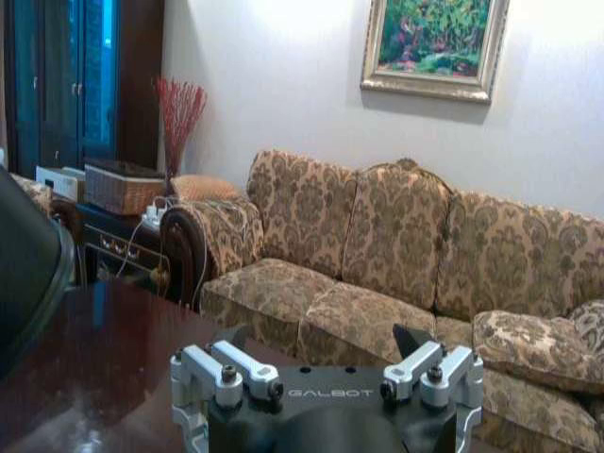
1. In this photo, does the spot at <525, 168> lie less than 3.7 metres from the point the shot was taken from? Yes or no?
yes
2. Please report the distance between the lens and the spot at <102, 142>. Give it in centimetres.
252.3
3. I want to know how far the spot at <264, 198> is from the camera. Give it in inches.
81.3
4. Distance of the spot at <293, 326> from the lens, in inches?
52.9
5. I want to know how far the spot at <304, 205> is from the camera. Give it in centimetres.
197.3
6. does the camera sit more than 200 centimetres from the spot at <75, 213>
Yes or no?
no
